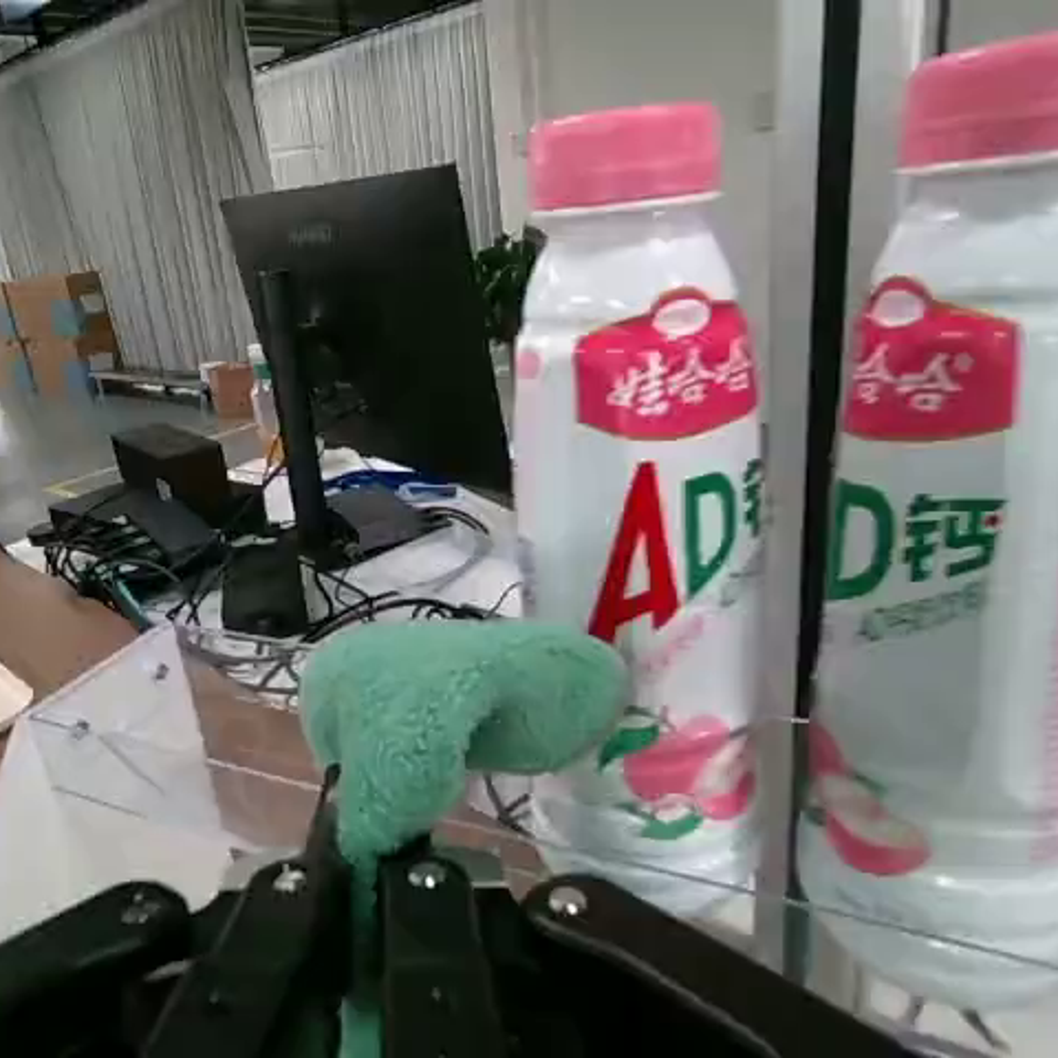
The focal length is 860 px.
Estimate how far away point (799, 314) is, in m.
0.264
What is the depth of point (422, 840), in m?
0.126
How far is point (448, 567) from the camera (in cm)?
94.8
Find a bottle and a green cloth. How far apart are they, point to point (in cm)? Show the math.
Bottle: at (638, 474), depth: about 18.0 cm
Green cloth: at (413, 704), depth: about 13.5 cm
Offset across the image: about 6.1 cm
Depth offset = 18.0 - 13.5 = 4.5 cm
Total distance = sqrt(offset across the image^2 + depth offset^2) = sqrt(6.1^2 + 4.5^2) = 7.6 cm
